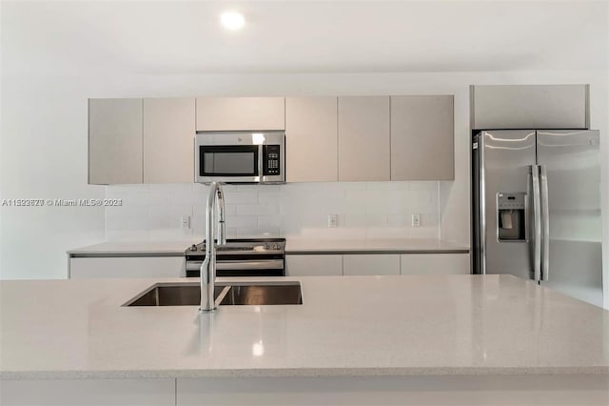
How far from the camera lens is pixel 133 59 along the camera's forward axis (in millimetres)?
3244

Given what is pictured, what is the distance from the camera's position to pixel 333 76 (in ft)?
11.9

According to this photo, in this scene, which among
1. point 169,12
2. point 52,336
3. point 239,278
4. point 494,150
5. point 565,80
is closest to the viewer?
point 52,336

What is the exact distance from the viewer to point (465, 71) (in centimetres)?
357

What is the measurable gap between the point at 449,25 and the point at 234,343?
2.51 meters

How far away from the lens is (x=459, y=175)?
323 centimetres

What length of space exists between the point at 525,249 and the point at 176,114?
116 inches

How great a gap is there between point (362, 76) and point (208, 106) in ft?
4.65

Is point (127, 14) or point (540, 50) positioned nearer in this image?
point (127, 14)

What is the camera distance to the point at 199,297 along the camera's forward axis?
5.77 ft

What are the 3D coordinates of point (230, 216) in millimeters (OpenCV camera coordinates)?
(-678, 127, 3605)

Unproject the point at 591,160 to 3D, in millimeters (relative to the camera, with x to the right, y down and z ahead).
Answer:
(2156, -318, 2947)

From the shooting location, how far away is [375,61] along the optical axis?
10.8 feet

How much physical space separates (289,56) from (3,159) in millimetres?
2782

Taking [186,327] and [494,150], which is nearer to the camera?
[186,327]

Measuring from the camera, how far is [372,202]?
12.0 feet

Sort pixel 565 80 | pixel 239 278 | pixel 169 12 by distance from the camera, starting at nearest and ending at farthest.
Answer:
pixel 239 278 < pixel 169 12 < pixel 565 80

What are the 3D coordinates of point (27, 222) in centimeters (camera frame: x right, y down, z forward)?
(-257, 18, 363)

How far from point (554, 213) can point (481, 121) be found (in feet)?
2.93

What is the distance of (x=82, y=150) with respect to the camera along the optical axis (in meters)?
3.62

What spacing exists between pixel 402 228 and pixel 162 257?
2112 mm

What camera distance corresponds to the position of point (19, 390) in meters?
1.01

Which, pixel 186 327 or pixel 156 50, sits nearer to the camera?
pixel 186 327
